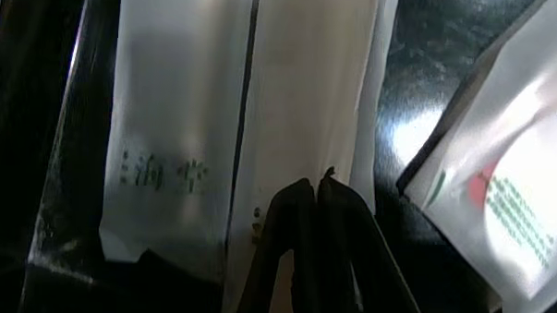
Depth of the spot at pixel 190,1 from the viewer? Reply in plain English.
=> 15.9 centimeters.
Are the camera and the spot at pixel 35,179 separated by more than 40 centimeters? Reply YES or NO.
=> NO
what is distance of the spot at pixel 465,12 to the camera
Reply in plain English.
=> 16.8 centimeters.
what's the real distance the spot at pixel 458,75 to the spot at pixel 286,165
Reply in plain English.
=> roughly 6.2 centimeters
